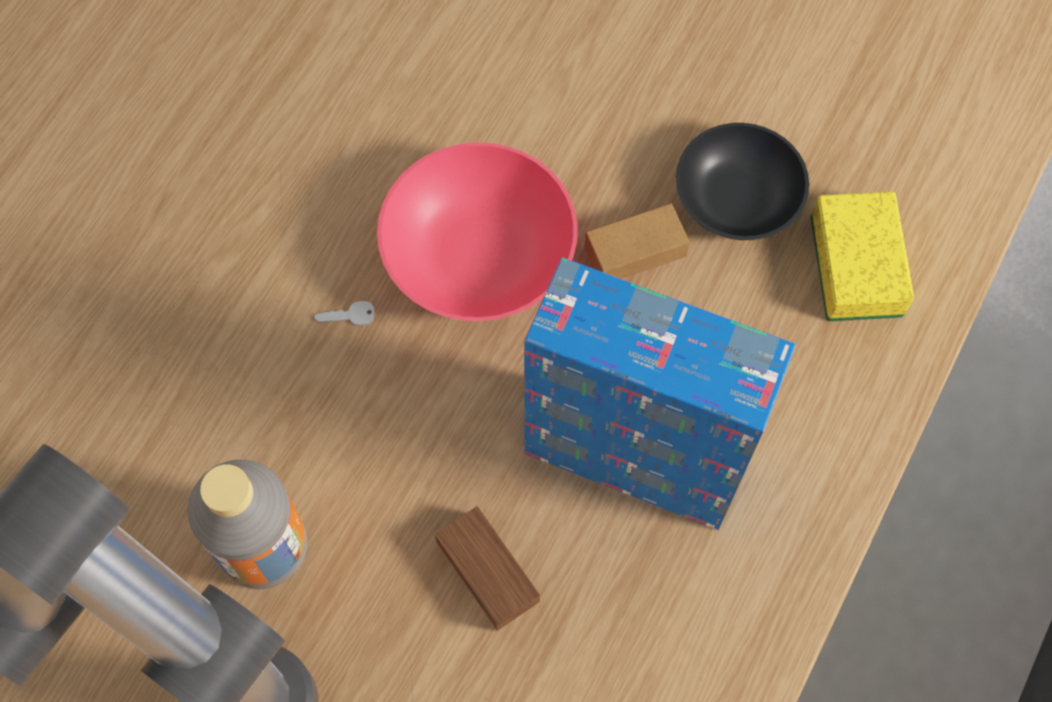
Of the bottle at x=247, y=524 and the bowl at x=476, y=231, the one sitting further away is the bowl.
Between the block at x=487, y=568 and the box at x=647, y=391, the nearer to the camera turns out to be the box.
As far as I can tell, the spot at pixel x=920, y=393 is 42 inches from the camera.
Seen from the camera, the spot at pixel x=783, y=146 lies at a depth of 44 inches.
The camera is separated from the spot at pixel x=96, y=623 by 40 inches.
